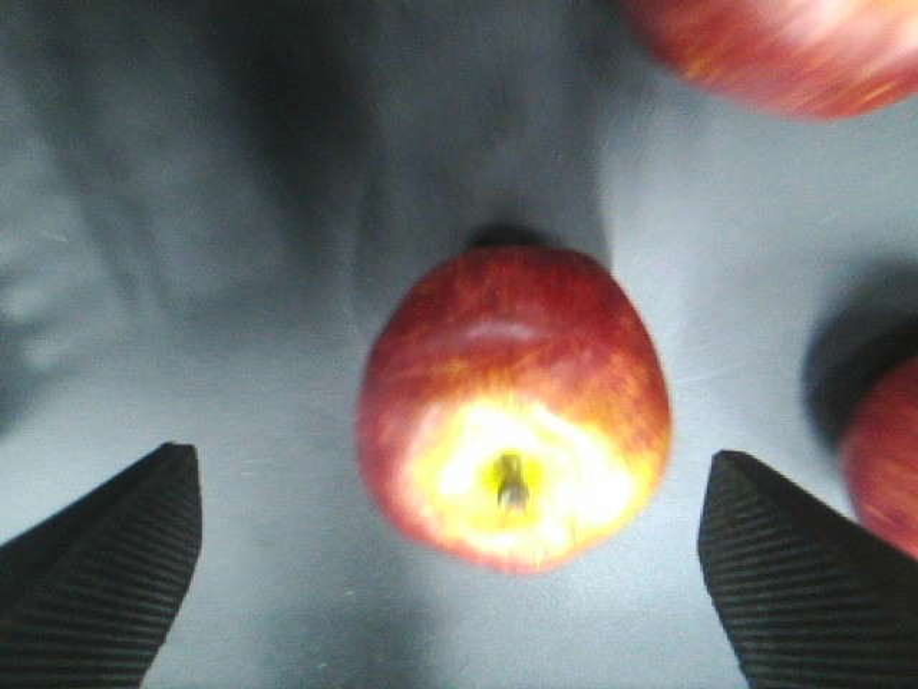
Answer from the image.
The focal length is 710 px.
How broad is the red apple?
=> about 6.9 cm
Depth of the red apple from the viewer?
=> about 14.5 cm
